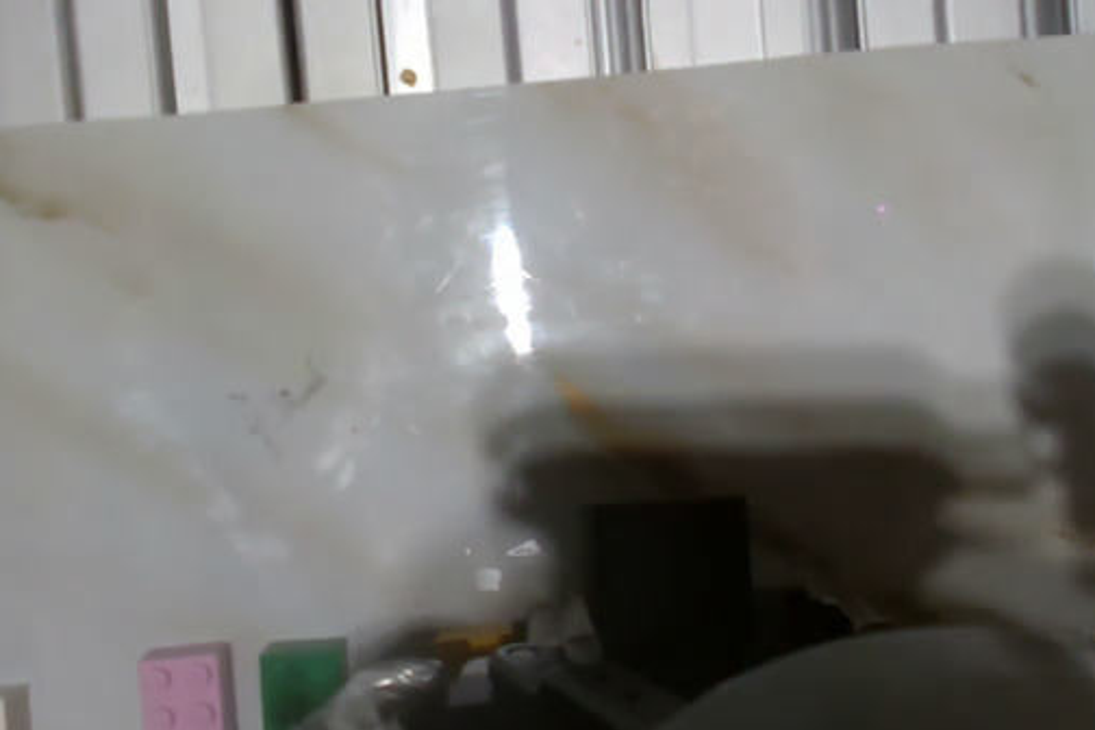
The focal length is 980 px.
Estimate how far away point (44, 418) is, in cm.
20.4
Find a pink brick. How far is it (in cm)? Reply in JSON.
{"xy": [185, 672], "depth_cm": 19.7}
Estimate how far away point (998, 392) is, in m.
0.21
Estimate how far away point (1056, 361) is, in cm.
20.7
